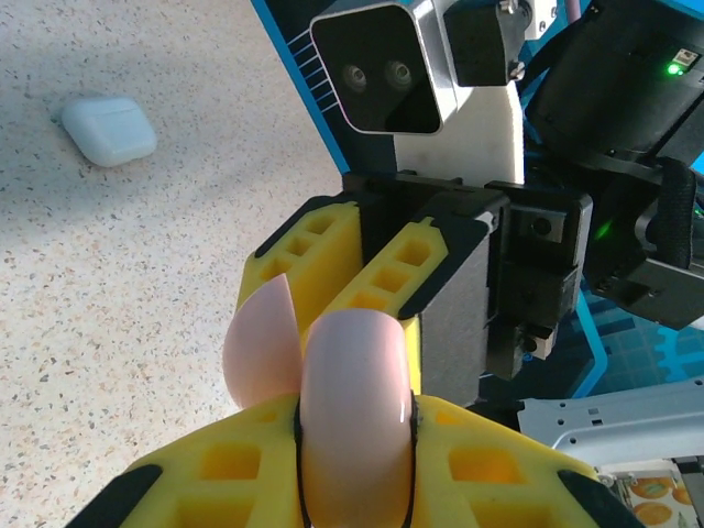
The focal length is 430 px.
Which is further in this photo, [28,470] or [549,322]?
[28,470]

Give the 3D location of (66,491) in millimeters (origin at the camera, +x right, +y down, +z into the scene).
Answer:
(-138, 110, 205)

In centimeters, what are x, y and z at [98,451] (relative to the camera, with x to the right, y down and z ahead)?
(-13.4, 9.9, 22.4)

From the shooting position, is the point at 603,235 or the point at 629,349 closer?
the point at 603,235

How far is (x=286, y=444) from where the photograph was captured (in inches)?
2.70

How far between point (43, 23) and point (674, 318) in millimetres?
417

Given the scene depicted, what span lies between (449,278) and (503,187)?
5.6 cm

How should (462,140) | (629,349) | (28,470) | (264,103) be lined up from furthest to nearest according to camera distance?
(629,349) → (264,103) → (28,470) → (462,140)

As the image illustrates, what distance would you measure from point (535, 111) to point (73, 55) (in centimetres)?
30.5

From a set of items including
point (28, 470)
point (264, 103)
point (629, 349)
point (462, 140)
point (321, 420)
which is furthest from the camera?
point (629, 349)

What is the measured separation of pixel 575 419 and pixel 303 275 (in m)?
0.36

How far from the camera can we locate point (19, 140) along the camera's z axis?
244 mm

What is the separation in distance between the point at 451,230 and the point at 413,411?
0.06 m

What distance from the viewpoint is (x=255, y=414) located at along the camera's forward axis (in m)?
0.08

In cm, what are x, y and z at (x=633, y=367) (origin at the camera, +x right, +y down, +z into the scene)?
(44.5, 16.6, 67.1)

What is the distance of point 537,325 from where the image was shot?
0.15m

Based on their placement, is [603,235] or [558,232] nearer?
[558,232]

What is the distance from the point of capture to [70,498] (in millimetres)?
206

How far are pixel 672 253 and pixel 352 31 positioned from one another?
0.17 metres

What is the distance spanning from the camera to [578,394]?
2.353 ft

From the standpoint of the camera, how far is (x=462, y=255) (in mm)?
116

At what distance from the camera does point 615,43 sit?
156 mm

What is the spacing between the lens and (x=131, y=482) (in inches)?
2.33
